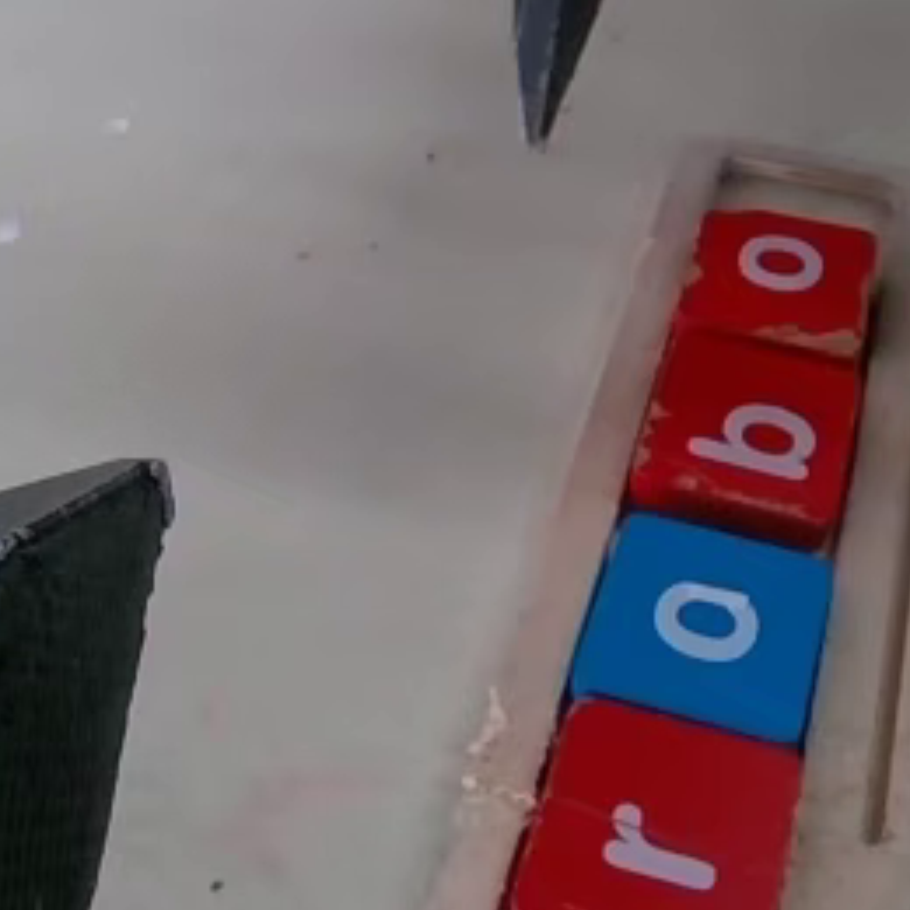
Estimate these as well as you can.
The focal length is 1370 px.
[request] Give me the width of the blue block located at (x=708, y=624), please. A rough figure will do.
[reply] about 31 millimetres
